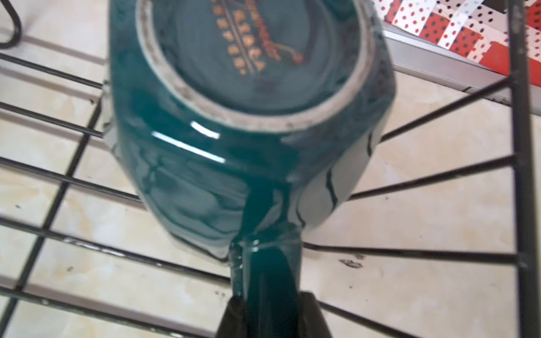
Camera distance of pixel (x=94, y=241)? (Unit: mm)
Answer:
170 mm
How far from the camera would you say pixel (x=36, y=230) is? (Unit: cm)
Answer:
16.4 cm
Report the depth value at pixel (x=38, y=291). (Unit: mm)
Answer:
161 mm
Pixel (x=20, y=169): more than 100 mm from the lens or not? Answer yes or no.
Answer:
yes
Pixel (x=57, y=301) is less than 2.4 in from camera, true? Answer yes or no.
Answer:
no
